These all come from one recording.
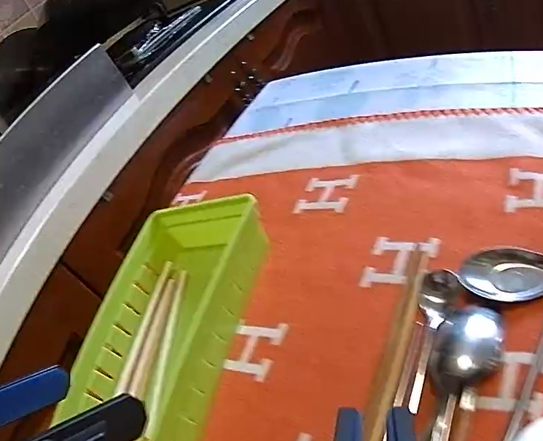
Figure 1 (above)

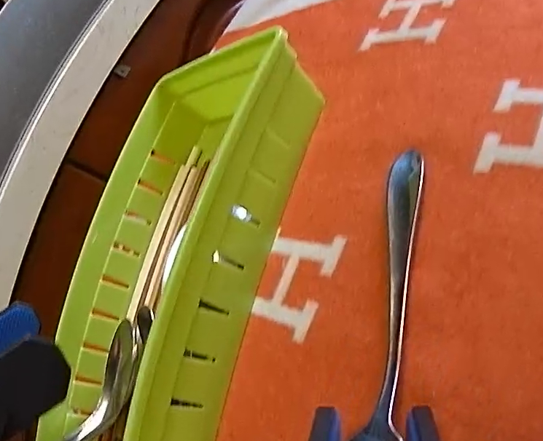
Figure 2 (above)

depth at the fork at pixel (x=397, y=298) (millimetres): 144
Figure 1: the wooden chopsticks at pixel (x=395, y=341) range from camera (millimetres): 251
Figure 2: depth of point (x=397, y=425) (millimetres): 127
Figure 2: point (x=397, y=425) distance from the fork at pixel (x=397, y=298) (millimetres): 43
